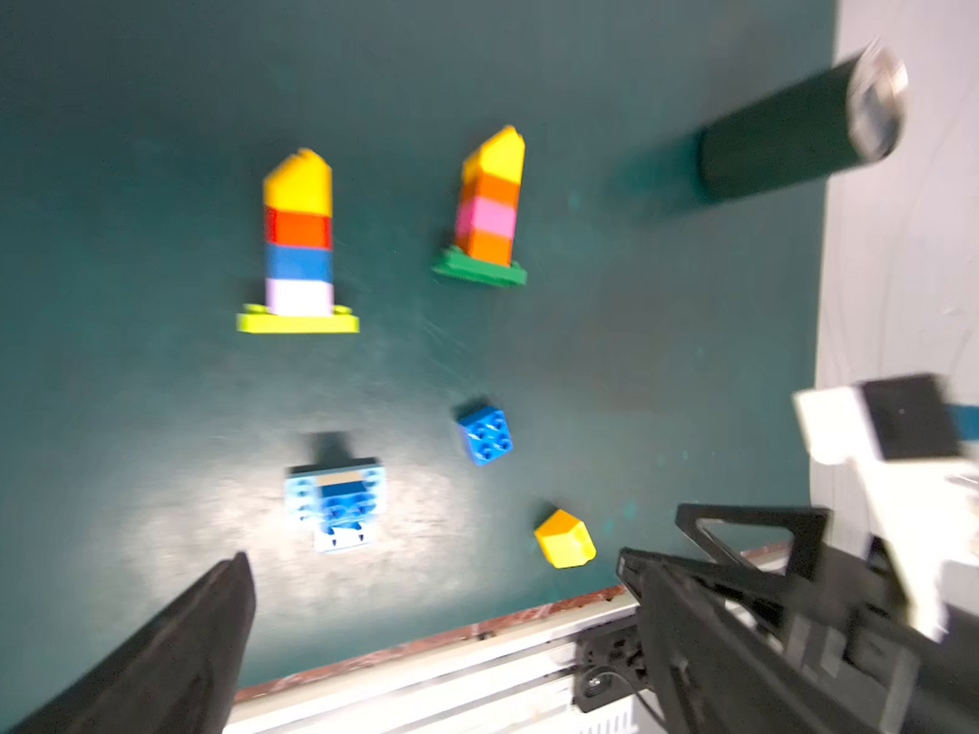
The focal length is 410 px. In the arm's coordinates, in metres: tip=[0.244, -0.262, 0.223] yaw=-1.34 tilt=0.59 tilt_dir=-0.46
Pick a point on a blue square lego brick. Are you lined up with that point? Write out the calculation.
Blue square lego brick: at (484, 426)
Where the gripper would land: (330, 426)
Error right in the image ≈ 0.113 m
Error up in the image ≈ -0.005 m
Image right, in the arm's axes = (cos(yaw), sin(yaw)) = (cos(-1.34), sin(-1.34)) = (0.229, -0.973)
Image up, in the arm's axes = (-sin(yaw), cos(yaw)) = (0.973, 0.229)
Move = error right · image right + error up · image up = 0.113 · (0.229, -0.973) + (-0.005) · (0.973, 0.229) = (0.021, -0.111) m
Target = tip + move = (0.244, -0.262) + (0.021, -0.111) = (0.265, -0.373) m
Length of the move = √(0.021² + (-0.111)²) = 0.113 m
Lined up (within 0.02 m)? 0.113 ≥ 0.02, so no
